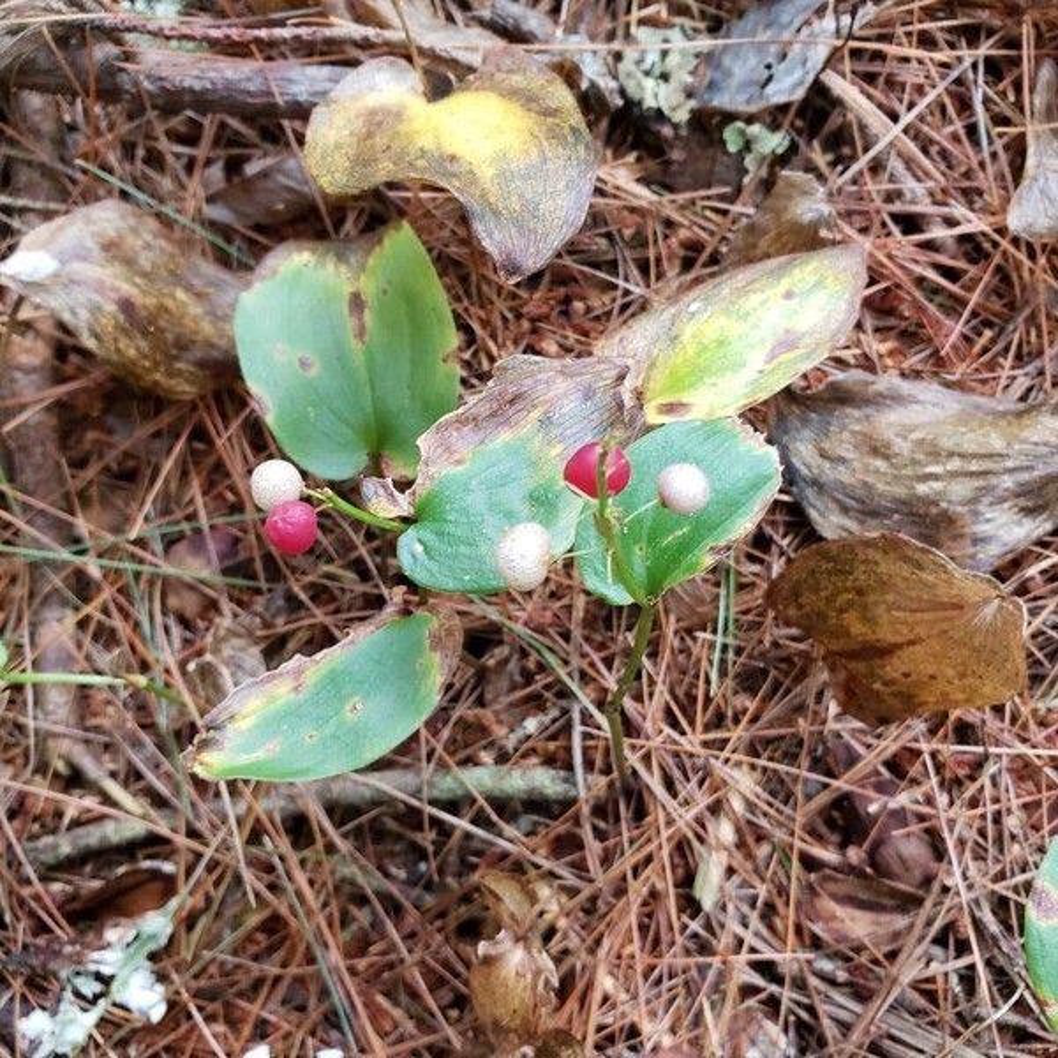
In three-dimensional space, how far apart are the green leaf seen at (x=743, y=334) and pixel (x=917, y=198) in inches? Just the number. 3.1
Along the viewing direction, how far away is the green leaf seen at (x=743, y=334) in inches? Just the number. 13.5
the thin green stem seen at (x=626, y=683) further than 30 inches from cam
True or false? false
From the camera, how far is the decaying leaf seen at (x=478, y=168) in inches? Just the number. 13.5
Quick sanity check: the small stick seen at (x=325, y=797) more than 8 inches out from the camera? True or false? true
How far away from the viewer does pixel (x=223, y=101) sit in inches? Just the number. 15.3
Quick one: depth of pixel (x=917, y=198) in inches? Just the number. 15.6
